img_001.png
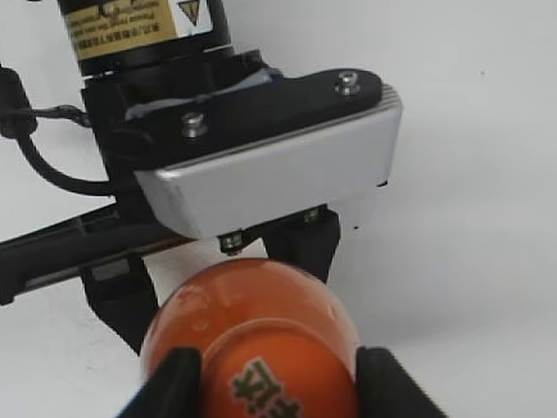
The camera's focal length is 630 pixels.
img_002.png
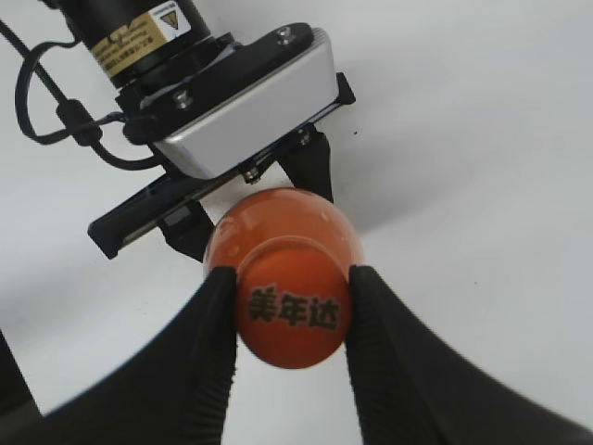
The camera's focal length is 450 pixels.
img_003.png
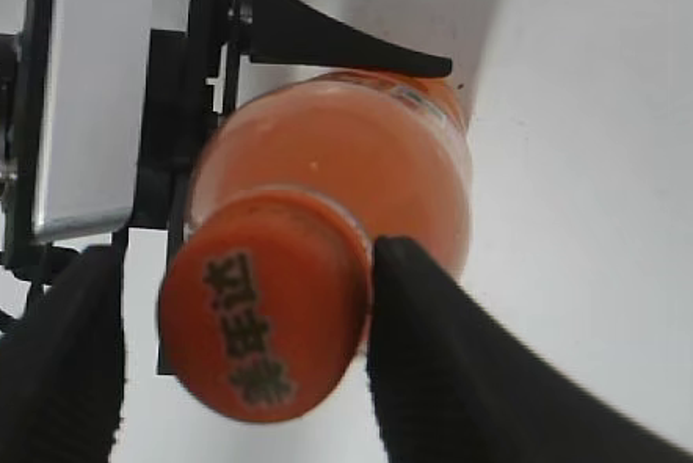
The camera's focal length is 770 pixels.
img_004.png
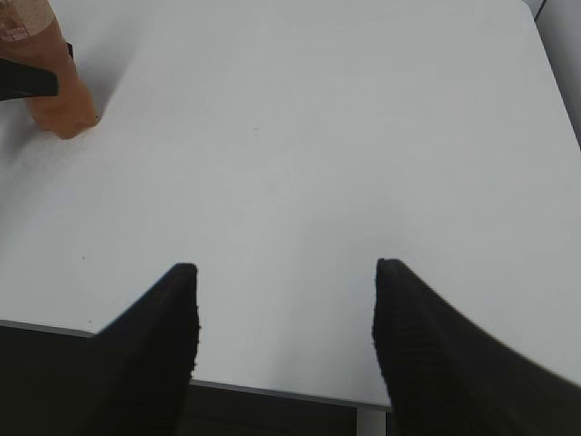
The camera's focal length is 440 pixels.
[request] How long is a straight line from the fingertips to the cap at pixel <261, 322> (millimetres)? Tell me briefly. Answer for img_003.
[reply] roughly 18mm
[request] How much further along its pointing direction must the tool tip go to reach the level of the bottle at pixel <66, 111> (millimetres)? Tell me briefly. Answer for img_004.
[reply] Roughly 345mm.
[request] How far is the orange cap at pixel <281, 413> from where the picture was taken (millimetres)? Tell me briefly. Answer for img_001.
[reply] Looks like 110mm.
